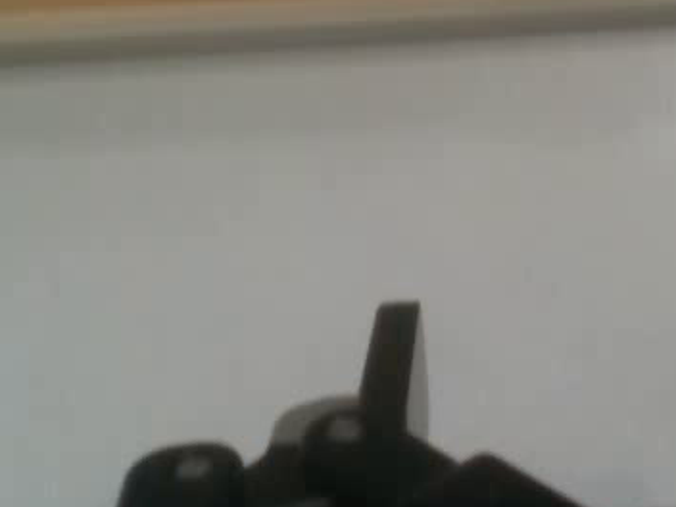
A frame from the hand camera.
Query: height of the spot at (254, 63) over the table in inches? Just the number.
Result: 0.0
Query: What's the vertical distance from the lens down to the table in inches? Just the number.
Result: 13.8
